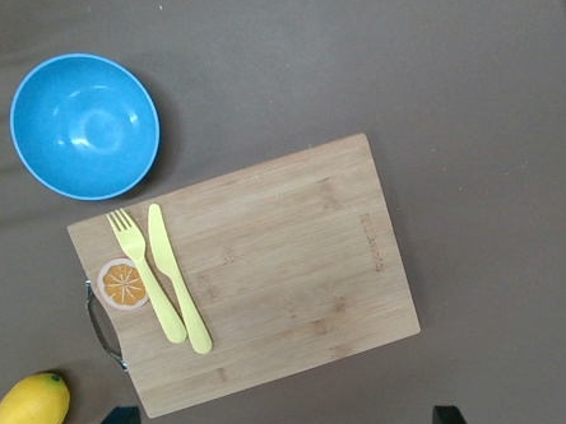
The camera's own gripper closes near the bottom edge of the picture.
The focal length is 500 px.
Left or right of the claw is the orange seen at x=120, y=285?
Left for the orange seen at x=120, y=285.
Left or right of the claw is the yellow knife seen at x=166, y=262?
Left for the yellow knife seen at x=166, y=262.
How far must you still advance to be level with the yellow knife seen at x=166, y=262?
That'd be 361 mm.
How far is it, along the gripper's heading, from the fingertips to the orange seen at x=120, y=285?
I'd say 360 mm.
